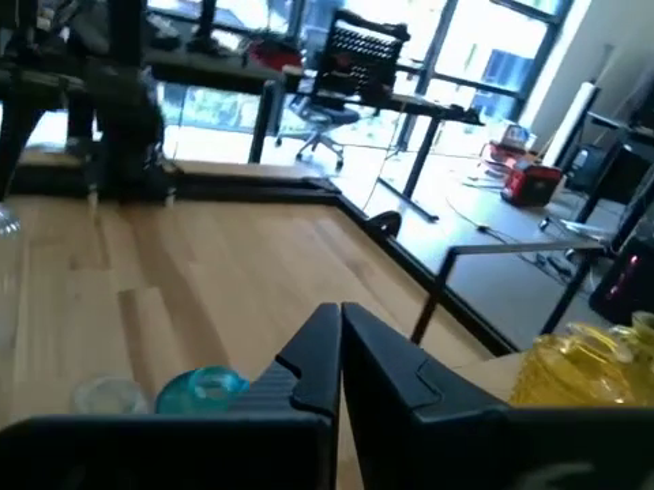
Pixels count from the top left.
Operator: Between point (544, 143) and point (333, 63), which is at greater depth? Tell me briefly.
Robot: Point (544, 143) is deeper.
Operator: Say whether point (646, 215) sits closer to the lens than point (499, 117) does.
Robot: Yes
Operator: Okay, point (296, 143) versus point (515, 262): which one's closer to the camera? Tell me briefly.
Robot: Point (515, 262) is nearer the lens.
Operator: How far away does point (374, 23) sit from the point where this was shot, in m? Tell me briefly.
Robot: Depth: 2.37m.
